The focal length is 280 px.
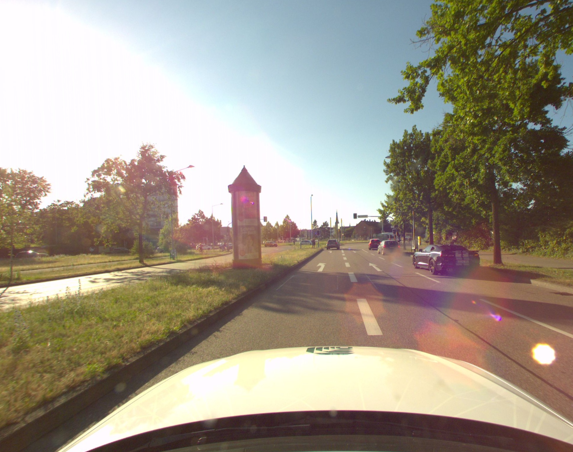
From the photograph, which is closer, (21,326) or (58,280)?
(21,326)

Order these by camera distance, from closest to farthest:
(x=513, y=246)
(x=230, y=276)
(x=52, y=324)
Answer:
(x=52, y=324) → (x=230, y=276) → (x=513, y=246)

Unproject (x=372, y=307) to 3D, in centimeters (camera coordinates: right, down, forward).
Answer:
(198, 184, 616)

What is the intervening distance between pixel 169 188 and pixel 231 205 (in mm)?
15994

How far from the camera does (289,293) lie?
842cm

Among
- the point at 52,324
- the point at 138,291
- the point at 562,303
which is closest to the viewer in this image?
the point at 52,324

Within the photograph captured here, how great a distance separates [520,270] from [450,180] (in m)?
6.39

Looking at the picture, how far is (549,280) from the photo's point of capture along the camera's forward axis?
8017 millimetres

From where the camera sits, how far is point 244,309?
260 inches

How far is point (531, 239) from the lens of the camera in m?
17.1

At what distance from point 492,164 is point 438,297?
927cm

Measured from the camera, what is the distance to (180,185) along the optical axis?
29.0m

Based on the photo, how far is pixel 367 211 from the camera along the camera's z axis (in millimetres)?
48760

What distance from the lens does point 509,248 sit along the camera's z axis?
1952 cm

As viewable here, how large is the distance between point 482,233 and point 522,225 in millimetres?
4687

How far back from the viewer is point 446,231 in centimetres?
3059

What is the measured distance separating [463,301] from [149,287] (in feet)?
28.2

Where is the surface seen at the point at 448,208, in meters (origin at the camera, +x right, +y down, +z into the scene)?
(12.28, -1.33, 19.89)

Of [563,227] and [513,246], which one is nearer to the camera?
[563,227]

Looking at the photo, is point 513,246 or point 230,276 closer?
point 230,276

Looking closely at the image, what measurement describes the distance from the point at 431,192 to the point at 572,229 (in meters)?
8.84

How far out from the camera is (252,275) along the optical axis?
1087 centimetres

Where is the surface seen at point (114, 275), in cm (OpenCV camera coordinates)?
(-1074, 316, 1965)
